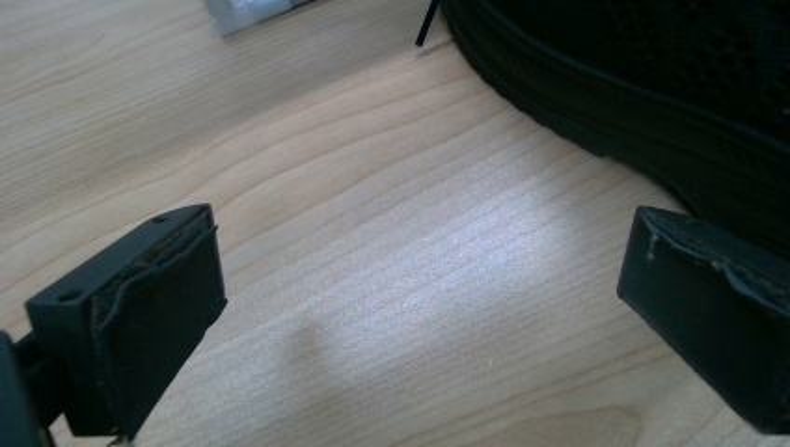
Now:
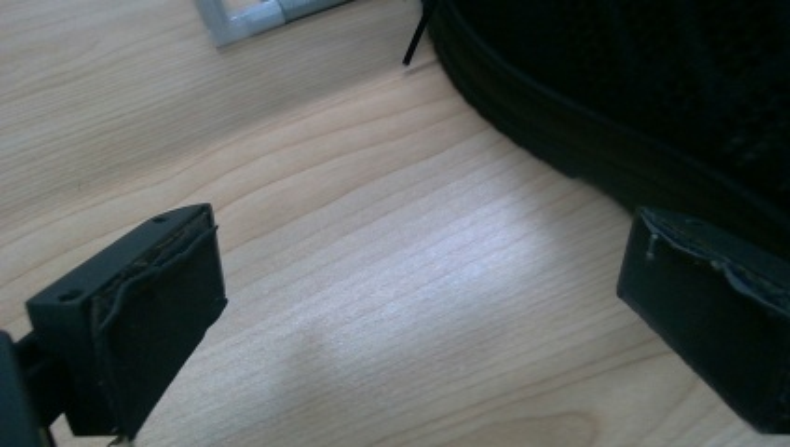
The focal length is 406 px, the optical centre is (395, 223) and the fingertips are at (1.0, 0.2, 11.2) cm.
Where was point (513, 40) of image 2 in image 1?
[535, 9]
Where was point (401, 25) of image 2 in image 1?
[413, 5]
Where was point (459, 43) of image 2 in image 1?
[475, 19]
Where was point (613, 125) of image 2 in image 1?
[651, 94]
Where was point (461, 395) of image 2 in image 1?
[490, 390]
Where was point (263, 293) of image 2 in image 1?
[277, 286]
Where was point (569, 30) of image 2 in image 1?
out of view
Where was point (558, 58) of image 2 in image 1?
[585, 25]
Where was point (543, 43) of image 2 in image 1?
[568, 10]
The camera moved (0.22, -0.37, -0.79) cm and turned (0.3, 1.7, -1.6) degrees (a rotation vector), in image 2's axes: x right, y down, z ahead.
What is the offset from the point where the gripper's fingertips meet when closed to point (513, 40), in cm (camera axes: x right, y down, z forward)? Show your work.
In image 1: (535, 9)
Lens distortion: small
Without the rotation = (535, 9) rotated by (-0.3, -1.7, 1.6) degrees = (527, 18)
Shift in y = 18 − 40 = -22 px
Pixels from centre = 18 − 223 = -205 px
Depth = (focal length × move down − pixels from centre × move ahead) / shift = (406 × (-0.37) − (-205) × (-0.79)) / (-22) = (-150.22 − 161.95) / (-22) = -312.17 / (-22) = 14.2 cm
Right of the camera = (x − centre x) × depth / focal length = (513 − 395) × 14.2 / 406 = 4.1 cm
Down from the camera = (y − centre y) × depth / focal length = (40 − 223) × 14.2 / 406 = -6.4 cm
From the fingertips = (right, down, depth) − fingertips = (4.1, -6.4, 14.2) − (1.0, 0.2, 11.2) = (3.1, -6.6, 3.0) cm
Would closing now pinch that exact spot? no
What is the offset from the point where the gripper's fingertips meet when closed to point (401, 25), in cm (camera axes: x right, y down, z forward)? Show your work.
In image 1: (413, 5)
Lens distortion: small
Without the rotation = (413, 5) rotated by (-0.3, -1.7, 1.6) degrees = (407, 8)
Shift in y = 8 − 25 = -17 px
Pixels from centre = 8 − 223 = -215 px
Depth = (focal length × move down − pixels from centre × move ahead) / shift = (406 × (-0.37) − (-215) × (-0.79)) / (-17) = (-150.22 − 169.85) / (-17) = -320.07 / (-17) = 18.8 cm
Right of the camera = (x − centre x) × depth / focal length = (401 − 395) × 18.8 / 406 = 0.3 cm
Down from the camera = (y − centre y) × depth / focal length = (25 − 223) × 18.8 / 406 = -9.2 cm
From the fingertips = (right, down, depth) − fingertips = (0.3, -9.2, 18.8) − (1.0, 0.2, 11.2) = (-0.7, -9.4, 7.6) cm
Would closing now pinch that exact spot? no
